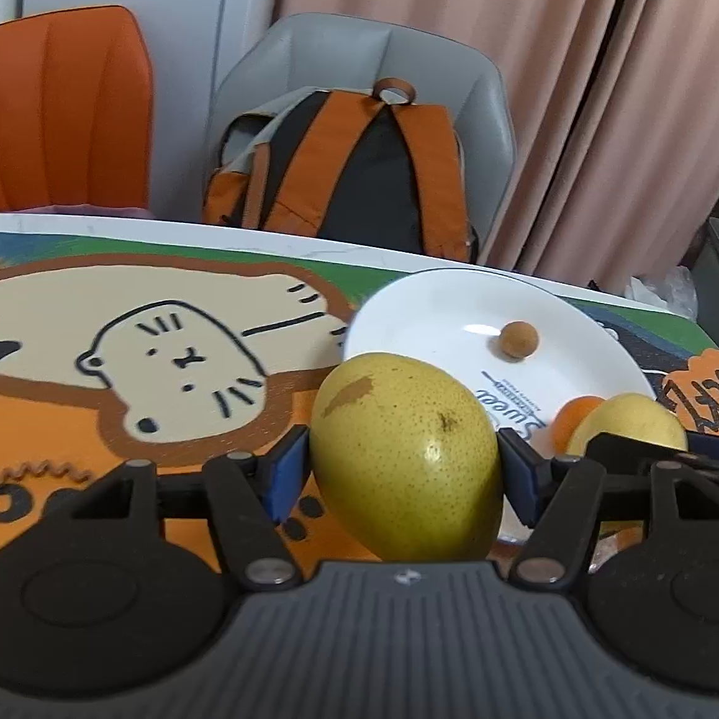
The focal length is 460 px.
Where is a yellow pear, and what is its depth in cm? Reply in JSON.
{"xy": [405, 459], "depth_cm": 11.7}
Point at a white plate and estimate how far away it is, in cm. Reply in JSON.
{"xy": [443, 316], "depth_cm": 31.5}
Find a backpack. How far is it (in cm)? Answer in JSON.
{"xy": [343, 165], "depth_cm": 57.5}
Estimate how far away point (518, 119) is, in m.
1.361
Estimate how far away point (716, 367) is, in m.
0.405
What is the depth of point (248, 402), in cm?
25.0
